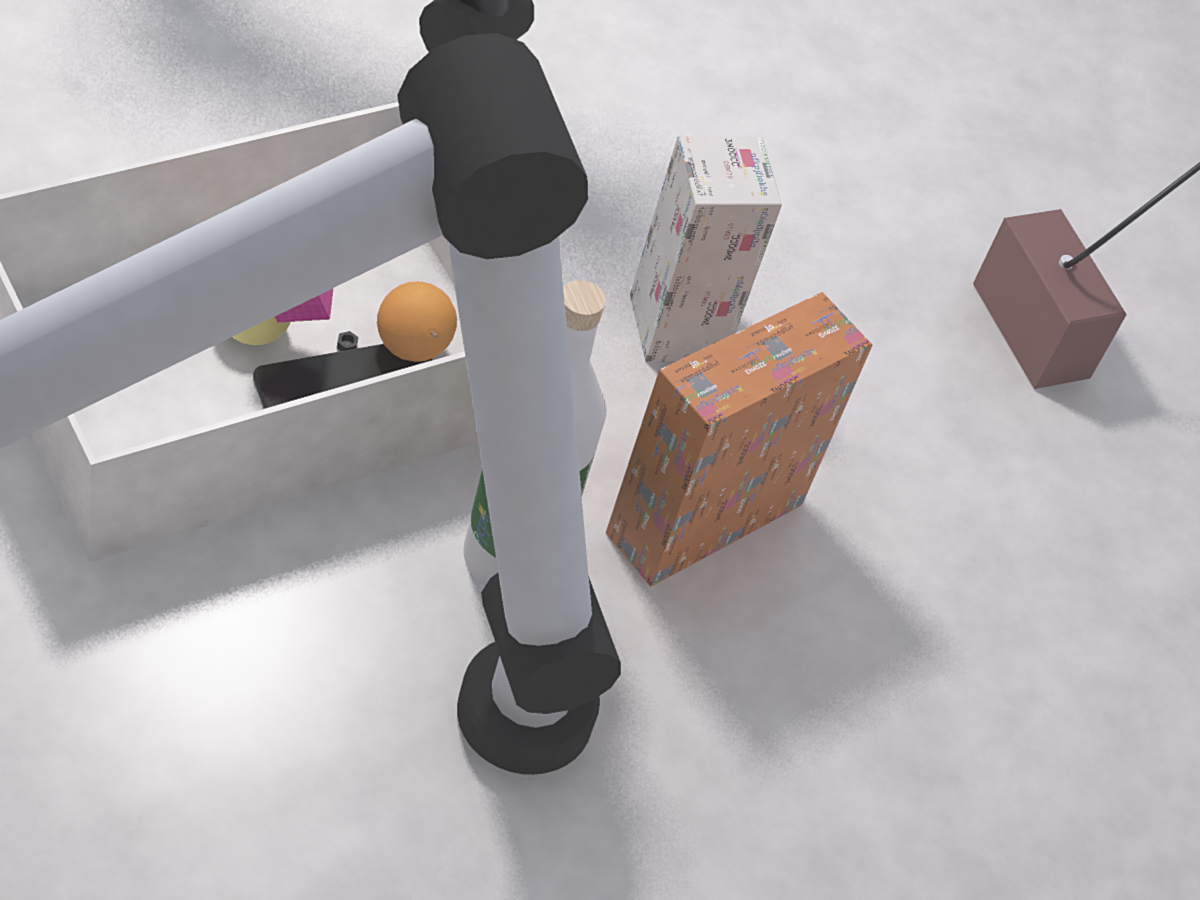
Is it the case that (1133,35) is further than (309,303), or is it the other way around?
(1133,35)

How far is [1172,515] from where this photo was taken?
1.88 m

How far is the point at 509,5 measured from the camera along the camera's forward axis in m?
1.88

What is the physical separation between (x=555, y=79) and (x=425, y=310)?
38.4 cm

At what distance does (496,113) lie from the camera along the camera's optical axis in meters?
1.09

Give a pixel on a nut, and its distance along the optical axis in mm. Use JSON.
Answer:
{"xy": [349, 338], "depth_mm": 1815}

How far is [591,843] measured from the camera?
1.59 metres

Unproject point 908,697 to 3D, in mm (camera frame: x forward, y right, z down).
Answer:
(1713, 235, 189)

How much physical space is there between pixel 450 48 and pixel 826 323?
0.60 m

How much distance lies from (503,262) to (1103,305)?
2.827 feet

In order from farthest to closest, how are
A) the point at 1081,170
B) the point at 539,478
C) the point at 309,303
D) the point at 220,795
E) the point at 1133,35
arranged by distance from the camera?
the point at 1133,35 → the point at 1081,170 → the point at 309,303 → the point at 220,795 → the point at 539,478

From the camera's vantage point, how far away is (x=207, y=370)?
177.3cm

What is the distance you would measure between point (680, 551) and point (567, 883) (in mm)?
283

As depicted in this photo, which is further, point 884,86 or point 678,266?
point 884,86

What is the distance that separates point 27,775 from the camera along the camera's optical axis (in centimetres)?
153.6

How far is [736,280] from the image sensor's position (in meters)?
1.80

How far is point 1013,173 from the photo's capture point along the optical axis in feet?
6.87

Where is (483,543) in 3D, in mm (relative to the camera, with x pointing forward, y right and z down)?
(1669, -87, 69)
